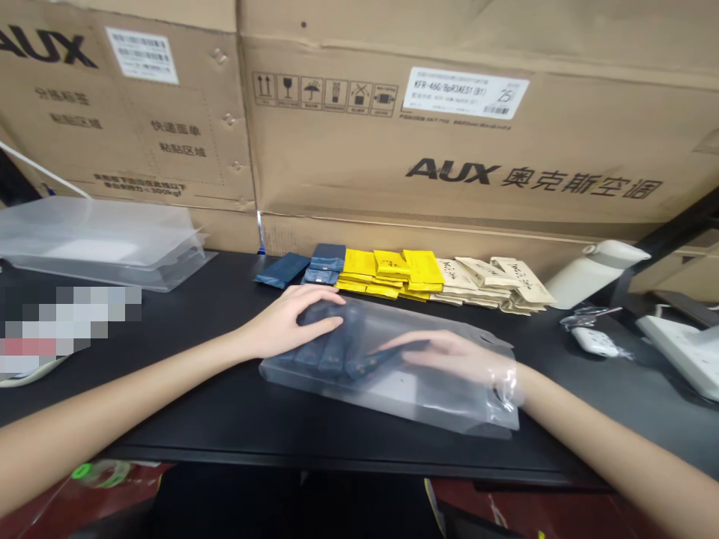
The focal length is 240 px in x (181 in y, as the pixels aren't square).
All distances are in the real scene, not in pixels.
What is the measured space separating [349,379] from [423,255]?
31.3 centimetres

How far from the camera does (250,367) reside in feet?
0.81

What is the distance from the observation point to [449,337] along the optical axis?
272 mm

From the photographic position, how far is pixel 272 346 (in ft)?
0.74

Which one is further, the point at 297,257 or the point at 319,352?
the point at 297,257

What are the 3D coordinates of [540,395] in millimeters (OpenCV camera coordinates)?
(170, 157, 234)

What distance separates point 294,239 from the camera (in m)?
0.47

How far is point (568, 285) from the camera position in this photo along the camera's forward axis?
18.47 inches

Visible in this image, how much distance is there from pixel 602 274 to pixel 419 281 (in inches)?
12.75

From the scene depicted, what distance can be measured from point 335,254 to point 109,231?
31.7cm

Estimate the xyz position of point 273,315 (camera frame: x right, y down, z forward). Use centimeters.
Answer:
(-9.1, 6.4, 24.2)

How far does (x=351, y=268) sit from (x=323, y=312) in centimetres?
13.3

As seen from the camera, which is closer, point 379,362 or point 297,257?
point 379,362

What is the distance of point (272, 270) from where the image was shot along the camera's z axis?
401 millimetres

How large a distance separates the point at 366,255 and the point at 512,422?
33.8cm

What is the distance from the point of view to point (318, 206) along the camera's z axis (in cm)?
41.2

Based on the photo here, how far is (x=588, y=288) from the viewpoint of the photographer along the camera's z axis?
459 mm

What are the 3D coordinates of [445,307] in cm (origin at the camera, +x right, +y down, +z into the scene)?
(15.2, 9.0, 43.0)

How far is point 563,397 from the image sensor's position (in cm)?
23.6

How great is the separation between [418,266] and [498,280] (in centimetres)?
12.4
